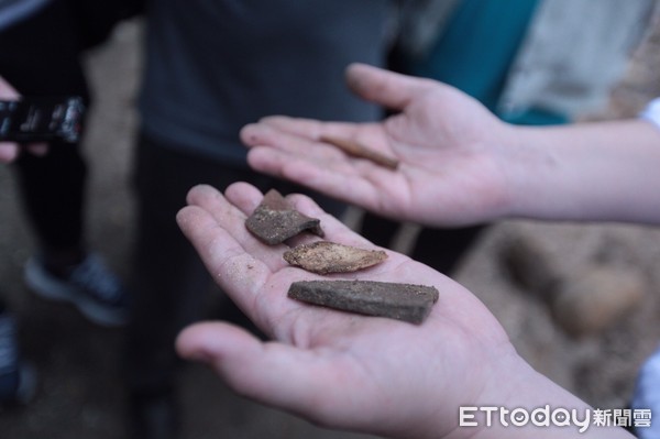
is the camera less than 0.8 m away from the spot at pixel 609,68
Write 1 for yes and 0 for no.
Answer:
0
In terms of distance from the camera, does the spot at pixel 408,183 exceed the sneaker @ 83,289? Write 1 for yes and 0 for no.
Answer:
0
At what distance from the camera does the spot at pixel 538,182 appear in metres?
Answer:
1.36 m.
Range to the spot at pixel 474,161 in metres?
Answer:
1.36 m.
